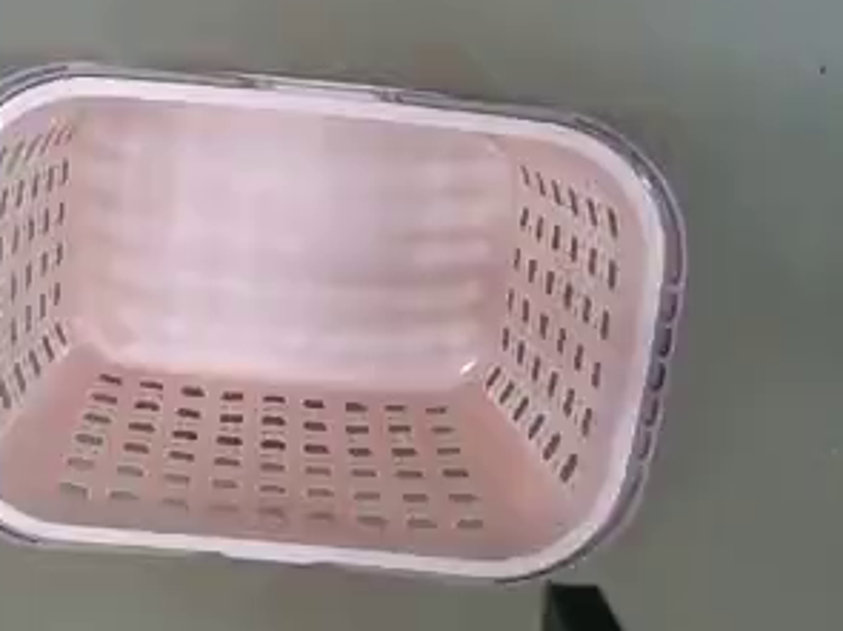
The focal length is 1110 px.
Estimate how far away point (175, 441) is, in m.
0.55
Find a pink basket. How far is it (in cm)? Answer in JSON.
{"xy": [292, 326], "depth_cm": 61.3}
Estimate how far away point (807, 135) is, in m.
0.60
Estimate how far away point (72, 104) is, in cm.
44.1
